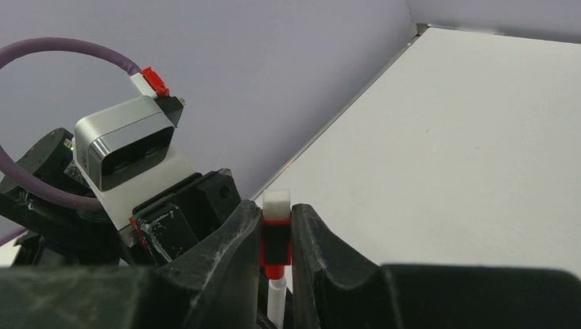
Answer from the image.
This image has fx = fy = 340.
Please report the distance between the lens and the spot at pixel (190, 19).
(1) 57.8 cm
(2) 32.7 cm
1
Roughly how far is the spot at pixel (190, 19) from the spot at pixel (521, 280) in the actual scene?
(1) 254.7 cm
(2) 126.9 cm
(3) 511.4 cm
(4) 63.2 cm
4
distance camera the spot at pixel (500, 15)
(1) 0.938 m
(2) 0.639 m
2
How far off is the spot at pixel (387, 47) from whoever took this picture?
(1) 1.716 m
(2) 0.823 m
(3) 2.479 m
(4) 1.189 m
2
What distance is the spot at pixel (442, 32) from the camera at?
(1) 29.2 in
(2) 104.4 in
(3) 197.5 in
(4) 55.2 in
1
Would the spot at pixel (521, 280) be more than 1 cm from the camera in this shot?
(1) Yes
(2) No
1
